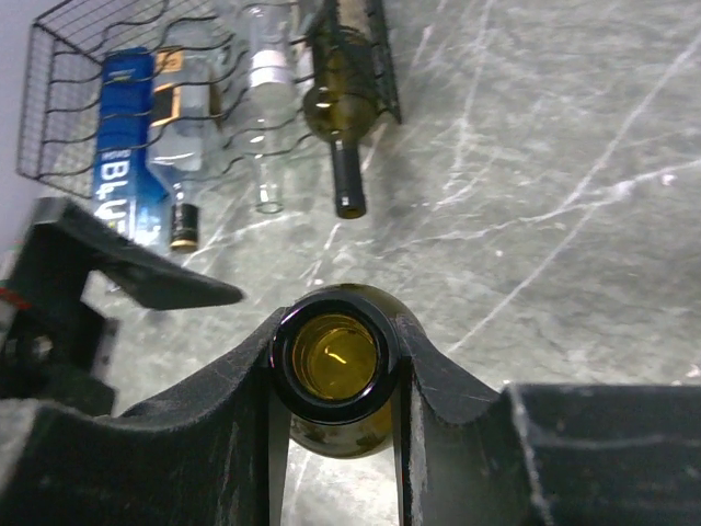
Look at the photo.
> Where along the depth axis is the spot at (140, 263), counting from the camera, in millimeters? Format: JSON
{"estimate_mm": 291}
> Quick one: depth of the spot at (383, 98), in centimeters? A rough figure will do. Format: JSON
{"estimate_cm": 45}
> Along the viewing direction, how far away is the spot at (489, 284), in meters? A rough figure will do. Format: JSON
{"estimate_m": 0.41}
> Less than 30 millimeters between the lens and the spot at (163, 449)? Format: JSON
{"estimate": false}
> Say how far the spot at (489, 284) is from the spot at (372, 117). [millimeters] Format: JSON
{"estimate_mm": 187}
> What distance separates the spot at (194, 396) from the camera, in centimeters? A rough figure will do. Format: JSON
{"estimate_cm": 8}
